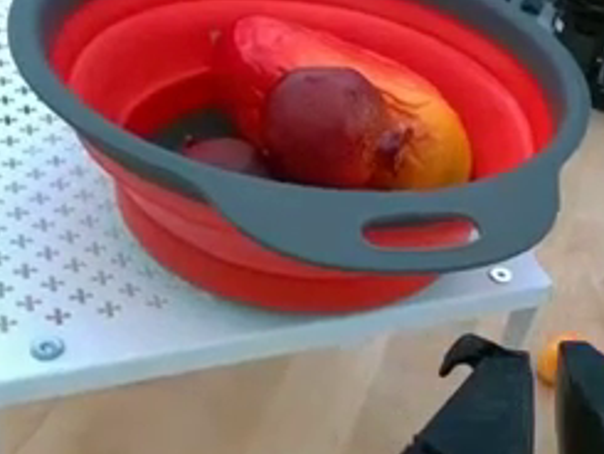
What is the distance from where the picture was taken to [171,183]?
22.1 centimetres

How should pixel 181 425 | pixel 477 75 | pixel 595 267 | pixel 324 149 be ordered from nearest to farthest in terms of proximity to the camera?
pixel 324 149, pixel 477 75, pixel 181 425, pixel 595 267

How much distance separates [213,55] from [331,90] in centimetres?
8.2

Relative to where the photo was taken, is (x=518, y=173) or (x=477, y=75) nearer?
(x=518, y=173)

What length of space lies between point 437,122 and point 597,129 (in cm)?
45.1

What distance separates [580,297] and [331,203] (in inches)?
14.32

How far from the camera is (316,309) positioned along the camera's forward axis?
284mm

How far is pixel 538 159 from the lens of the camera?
0.241 meters

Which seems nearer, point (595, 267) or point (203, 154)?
point (203, 154)

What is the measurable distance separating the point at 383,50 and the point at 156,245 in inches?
5.47

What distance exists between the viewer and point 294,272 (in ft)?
0.861

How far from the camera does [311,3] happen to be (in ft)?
1.204

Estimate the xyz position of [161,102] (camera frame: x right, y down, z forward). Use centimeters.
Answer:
(-5.6, -5.1, 34.8)

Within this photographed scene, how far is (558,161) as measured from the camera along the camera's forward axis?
0.243 metres

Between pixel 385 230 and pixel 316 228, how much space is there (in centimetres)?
2.0

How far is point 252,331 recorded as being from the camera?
28.6 cm

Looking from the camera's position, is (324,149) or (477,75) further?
(477,75)

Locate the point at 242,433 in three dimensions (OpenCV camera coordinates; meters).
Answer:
(-0.028, 0.105, 0.419)

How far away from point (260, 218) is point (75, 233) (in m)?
0.130

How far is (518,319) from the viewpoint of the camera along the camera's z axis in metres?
0.342

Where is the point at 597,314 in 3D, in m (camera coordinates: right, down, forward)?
(0.198, 0.059, 0.512)

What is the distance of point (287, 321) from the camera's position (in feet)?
0.944

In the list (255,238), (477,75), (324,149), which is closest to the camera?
(255,238)
